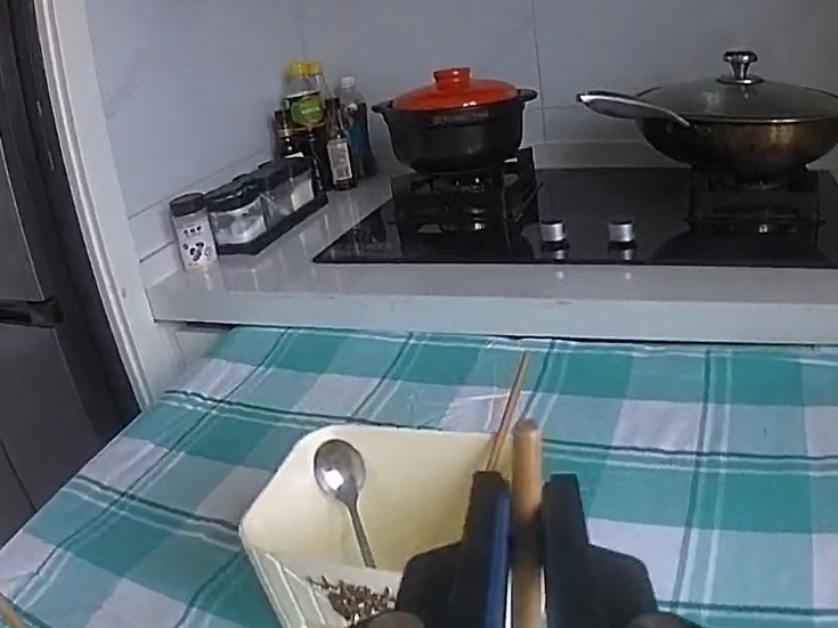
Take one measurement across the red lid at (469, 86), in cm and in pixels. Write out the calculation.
Physical size ≈ 15.7 cm
Endpoints: (404, 94), (507, 82)
Size in pixels = sqrt((507 - 404)^2 + (94 - 82)^2) = 104 px
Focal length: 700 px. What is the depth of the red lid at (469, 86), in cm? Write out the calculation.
Distance = focal length * physical size / size in pixels = 700 * 15.7 / 104 = 105.7 cm
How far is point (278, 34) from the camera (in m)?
1.23
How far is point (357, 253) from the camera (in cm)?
95.5
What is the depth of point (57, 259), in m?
0.87
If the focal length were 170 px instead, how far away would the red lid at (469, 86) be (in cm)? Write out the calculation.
Distance = focal length * physical size / size in pixels = 170 * 15.7 / 104 = 25.7 cm
